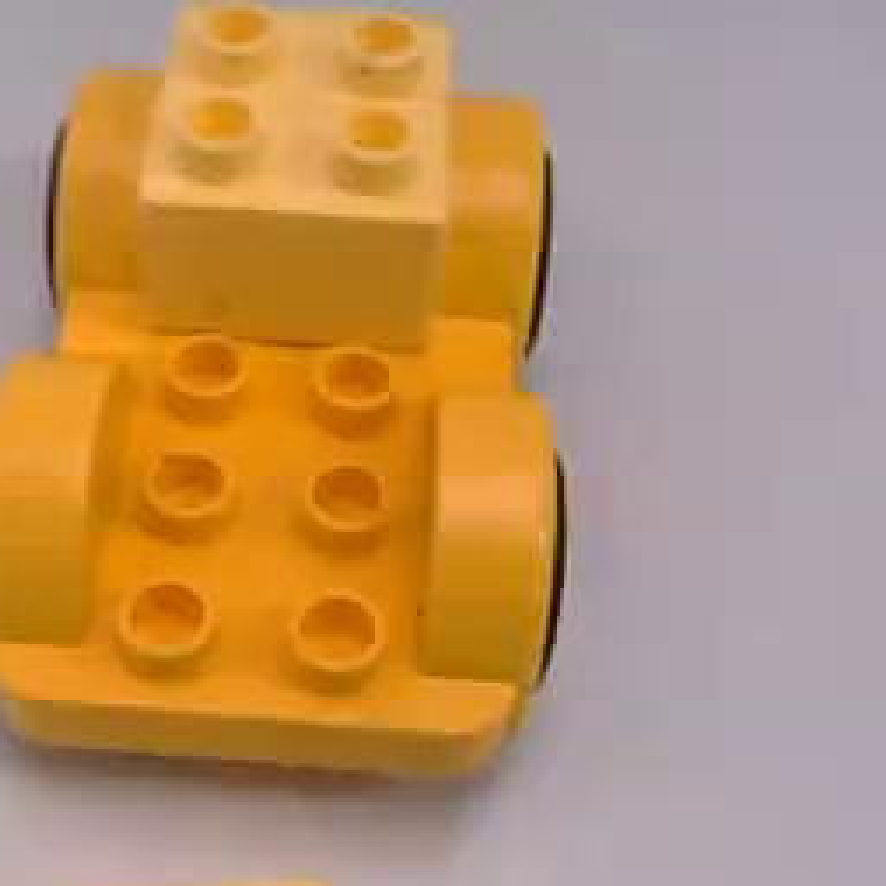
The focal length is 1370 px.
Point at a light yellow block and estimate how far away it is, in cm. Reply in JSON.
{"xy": [295, 152], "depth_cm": 14.2}
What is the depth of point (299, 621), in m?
0.127
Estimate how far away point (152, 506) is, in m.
0.134
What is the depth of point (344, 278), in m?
0.143
